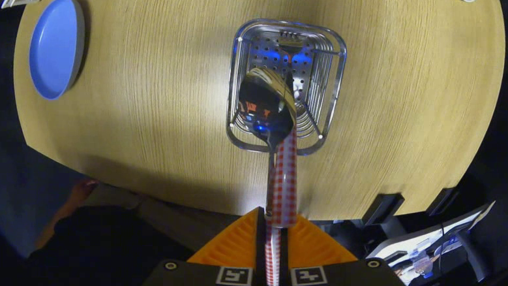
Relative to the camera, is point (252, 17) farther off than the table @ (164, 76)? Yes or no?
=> No.
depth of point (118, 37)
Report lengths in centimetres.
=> 21.7 cm.
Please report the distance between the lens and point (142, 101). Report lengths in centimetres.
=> 26.5 cm.
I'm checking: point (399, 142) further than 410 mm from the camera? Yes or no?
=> No.
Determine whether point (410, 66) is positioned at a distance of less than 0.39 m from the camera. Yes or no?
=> Yes.
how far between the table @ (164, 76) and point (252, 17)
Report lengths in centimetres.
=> 13.5 cm.
